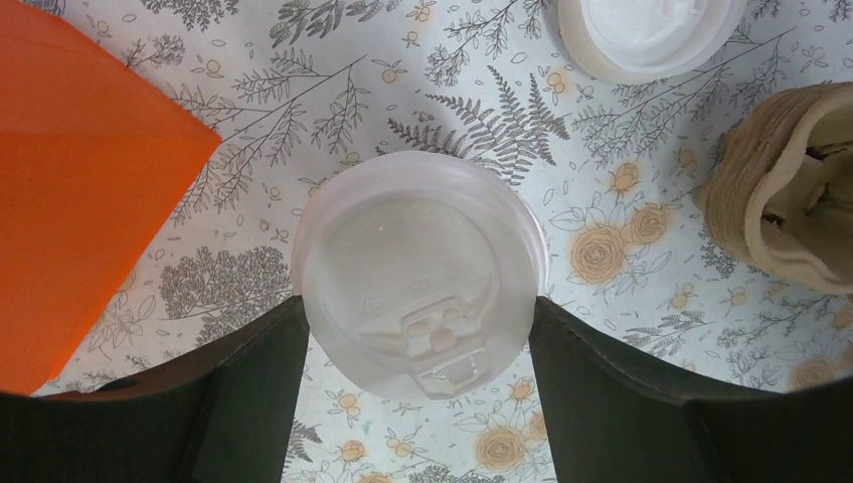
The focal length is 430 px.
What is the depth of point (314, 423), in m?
0.327
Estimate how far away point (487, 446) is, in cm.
34.4
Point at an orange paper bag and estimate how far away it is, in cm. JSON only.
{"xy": [105, 150], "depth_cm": 17.1}
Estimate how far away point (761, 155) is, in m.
0.230
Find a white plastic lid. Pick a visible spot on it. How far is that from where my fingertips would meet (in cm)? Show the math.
Where the fingertips would meet: at (422, 300), depth ≈ 14.9 cm
White plastic lid: at (418, 262), depth ≈ 13.8 cm
Forward = object depth - fingertip depth = 13.8 - 14.9 = -1.1 cm
Right of the fingertips ≈ -0.1 cm
Down from the fingertips ≈ -1.4 cm
Straight-line distance = sqrt(forward^2 + right^2 + down^2) = sqrt((-1.1)^2 + (-0.1)^2 + (-1.4)^2) = 1.8 cm
